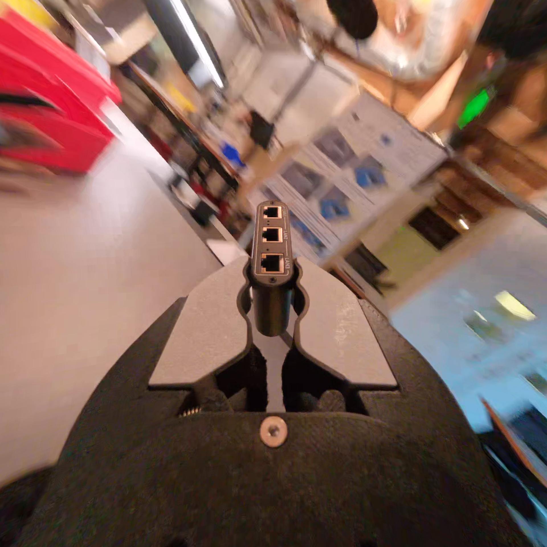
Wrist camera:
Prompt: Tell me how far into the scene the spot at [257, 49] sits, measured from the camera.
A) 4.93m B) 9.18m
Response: A

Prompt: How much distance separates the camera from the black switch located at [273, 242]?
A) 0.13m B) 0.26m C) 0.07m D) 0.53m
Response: A

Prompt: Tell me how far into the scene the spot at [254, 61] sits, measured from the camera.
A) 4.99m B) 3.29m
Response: A

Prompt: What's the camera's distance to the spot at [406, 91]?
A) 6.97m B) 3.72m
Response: B

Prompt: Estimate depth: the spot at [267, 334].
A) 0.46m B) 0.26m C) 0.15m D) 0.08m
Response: C

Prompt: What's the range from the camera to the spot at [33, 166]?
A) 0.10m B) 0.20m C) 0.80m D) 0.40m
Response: D

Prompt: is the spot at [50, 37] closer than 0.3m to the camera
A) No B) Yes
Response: A

